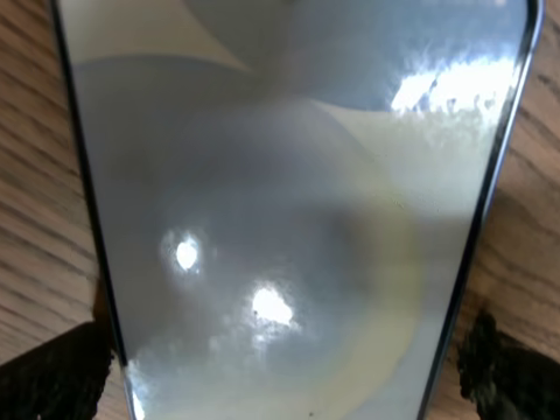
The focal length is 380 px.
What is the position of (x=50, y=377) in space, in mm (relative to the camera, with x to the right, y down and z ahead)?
(-46, 33, 76)

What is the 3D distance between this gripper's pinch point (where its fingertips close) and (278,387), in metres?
0.013

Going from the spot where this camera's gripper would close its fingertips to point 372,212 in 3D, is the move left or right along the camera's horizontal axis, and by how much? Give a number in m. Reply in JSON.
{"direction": "right", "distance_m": 0.017}

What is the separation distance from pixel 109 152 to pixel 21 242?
3.3cm

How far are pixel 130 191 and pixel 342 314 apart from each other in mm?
55

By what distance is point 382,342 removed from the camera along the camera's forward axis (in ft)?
0.301

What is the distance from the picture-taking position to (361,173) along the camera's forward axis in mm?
75

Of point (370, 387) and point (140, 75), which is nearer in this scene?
point (140, 75)

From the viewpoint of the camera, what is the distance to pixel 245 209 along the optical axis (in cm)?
7.9

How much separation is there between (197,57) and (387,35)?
3.4 cm

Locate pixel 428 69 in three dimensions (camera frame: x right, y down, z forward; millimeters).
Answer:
(27, -25, 67)

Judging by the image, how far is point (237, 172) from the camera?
0.249ft

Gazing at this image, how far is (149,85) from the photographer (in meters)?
0.071

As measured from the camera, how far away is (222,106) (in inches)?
2.80

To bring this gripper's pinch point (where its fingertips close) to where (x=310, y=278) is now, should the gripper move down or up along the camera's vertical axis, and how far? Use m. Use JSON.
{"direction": "up", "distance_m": 0.019}

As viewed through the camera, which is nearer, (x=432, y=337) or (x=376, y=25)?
(x=376, y=25)

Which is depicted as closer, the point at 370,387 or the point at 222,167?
the point at 222,167

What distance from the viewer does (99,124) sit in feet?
0.244

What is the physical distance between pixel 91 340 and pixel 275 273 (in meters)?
0.047

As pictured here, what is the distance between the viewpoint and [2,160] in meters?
0.079

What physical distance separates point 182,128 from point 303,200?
0.028 m

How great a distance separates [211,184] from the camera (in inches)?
3.05

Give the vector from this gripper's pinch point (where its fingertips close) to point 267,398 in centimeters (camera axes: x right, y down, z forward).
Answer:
(-0.6, 1.6, 0.5)

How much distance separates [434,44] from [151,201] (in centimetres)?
6.2

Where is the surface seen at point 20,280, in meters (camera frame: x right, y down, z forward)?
(-0.062, 0.017, 0.093)
